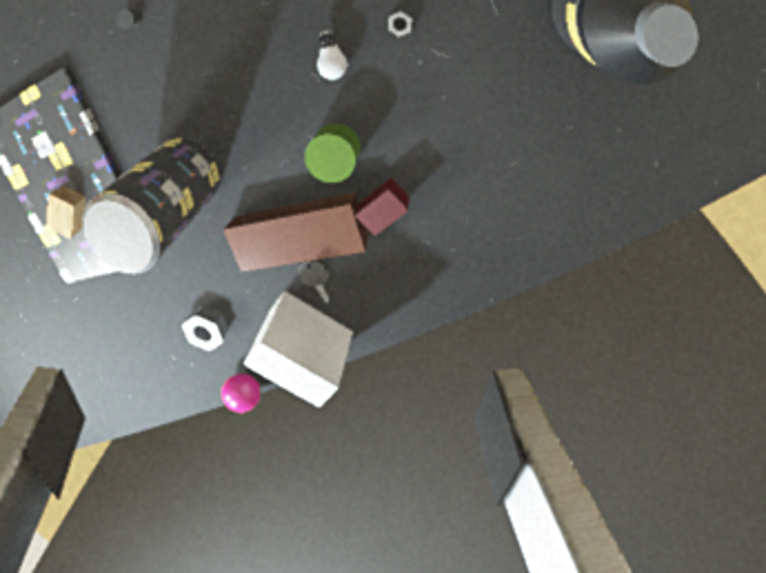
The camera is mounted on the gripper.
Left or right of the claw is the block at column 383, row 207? Right for the block at column 383, row 207.
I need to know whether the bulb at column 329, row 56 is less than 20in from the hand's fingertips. yes
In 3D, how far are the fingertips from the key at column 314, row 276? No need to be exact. About 14in.
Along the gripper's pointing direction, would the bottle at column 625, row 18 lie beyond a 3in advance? yes
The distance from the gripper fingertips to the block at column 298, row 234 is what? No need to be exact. Roughly 12in.
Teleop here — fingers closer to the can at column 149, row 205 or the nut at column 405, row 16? The can.
